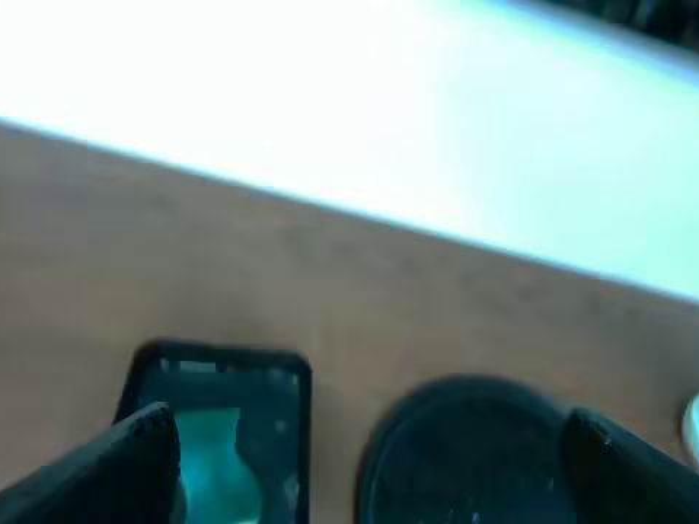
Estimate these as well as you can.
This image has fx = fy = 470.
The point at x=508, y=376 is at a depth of 648 mm.
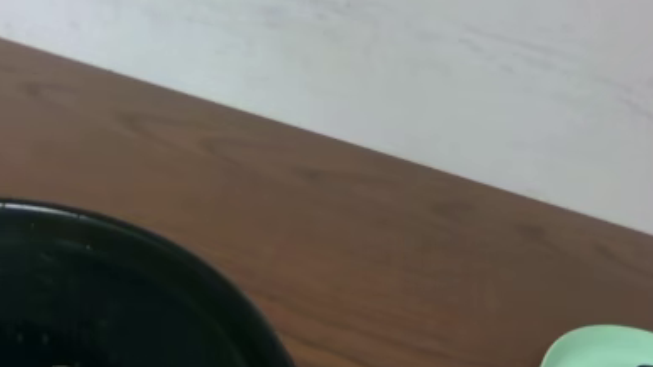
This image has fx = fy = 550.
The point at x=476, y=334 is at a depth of 378 mm.
